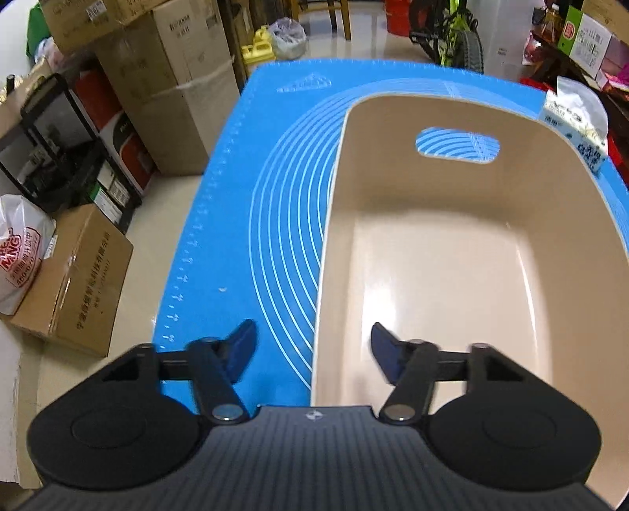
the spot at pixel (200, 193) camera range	31.9 cm
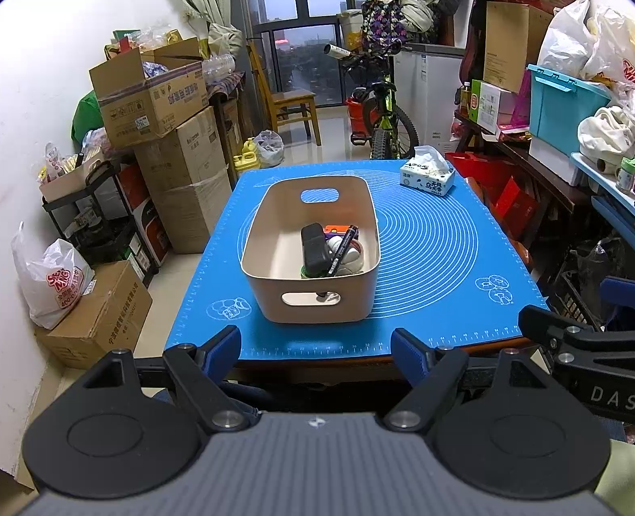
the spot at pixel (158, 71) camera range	94.7 cm
